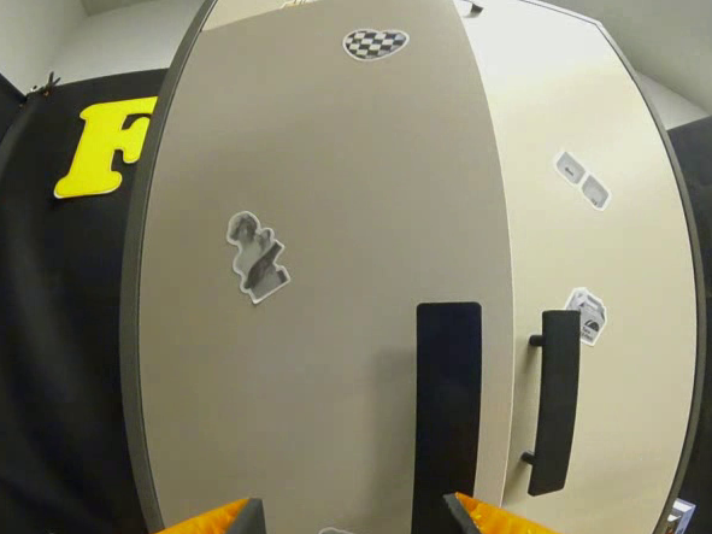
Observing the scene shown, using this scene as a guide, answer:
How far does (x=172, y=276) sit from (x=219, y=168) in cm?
10.0

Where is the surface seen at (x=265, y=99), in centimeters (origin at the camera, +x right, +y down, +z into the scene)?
(-7.0, -15.5, 27.8)

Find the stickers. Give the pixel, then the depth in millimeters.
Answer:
(258, 258), 246 millimeters

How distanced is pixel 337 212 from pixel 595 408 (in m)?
0.277

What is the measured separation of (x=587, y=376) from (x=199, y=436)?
0.313 metres

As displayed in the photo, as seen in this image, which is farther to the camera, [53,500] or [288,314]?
[53,500]

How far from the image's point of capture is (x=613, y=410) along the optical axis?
10.41 inches

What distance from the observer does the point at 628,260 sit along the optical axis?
0.296 metres

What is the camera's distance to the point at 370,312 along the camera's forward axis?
0.214m

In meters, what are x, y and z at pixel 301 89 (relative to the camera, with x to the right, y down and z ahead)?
(-0.040, -0.157, 0.268)

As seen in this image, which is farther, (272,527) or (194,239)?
(194,239)

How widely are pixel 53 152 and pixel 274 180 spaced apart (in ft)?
3.294

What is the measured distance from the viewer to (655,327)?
0.285 meters

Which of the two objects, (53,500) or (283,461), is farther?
(53,500)

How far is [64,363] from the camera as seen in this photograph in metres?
0.693

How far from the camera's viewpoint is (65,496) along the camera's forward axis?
58.6cm

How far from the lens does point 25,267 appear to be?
70.3cm

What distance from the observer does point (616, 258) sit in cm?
29.5
